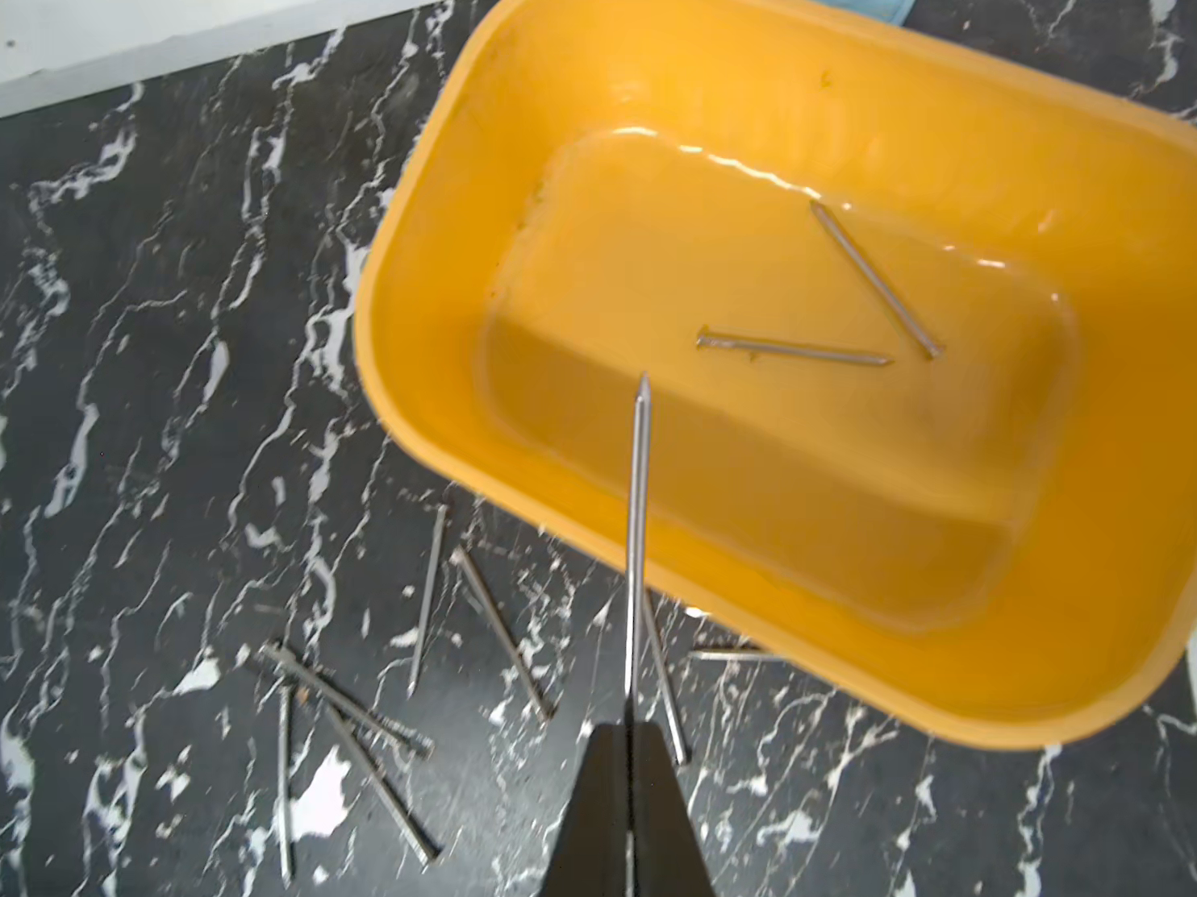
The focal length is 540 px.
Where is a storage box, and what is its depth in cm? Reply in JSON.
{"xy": [798, 94], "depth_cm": 18.7}
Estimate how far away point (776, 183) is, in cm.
22.2
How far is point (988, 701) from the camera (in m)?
0.144
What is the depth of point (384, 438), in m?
0.241
